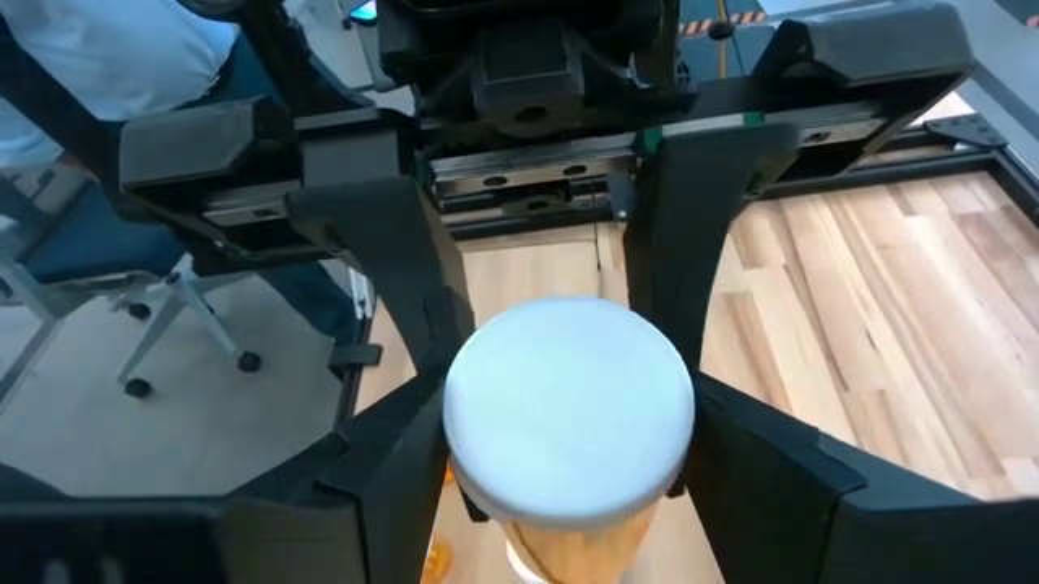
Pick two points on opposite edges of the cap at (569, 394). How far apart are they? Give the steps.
Actual size ≈ 4.2 cm
Opposite edges: (569, 297), (569, 526)
Size in pixels = 526 - 297 = 229 px
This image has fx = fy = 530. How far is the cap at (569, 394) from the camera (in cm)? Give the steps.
Depth = focal length × actual size / size in pixels = 530 × 4.2 / 229 = 9.7 cm
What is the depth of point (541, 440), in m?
0.088
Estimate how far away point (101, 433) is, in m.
1.613
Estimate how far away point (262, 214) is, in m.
0.136
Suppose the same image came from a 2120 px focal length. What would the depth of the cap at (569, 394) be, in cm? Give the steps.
Depth = focal length × actual size / size in pixels = 2120 × 4.2 / 229 = 38.9 cm
